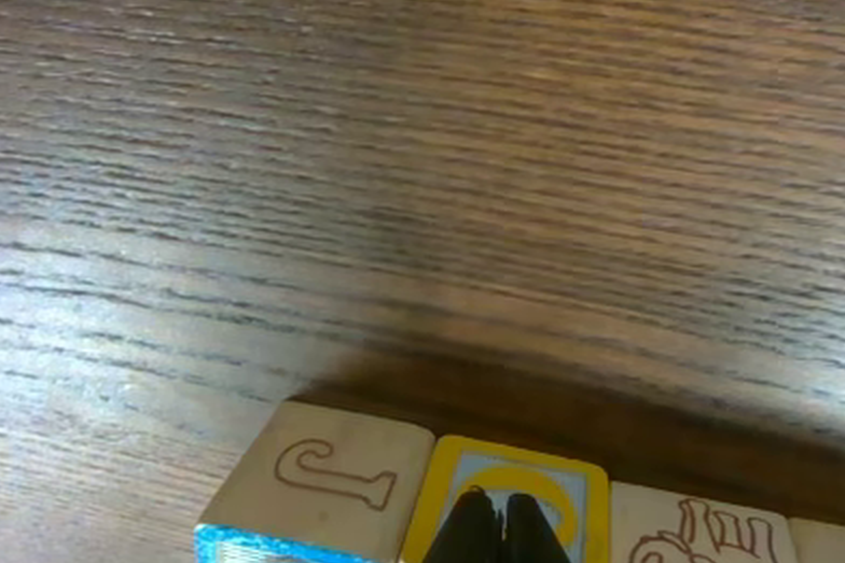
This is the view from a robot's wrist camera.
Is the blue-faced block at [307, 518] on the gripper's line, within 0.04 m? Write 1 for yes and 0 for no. 1
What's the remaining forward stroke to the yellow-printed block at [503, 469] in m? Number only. 0.017
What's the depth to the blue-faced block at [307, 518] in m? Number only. 0.102
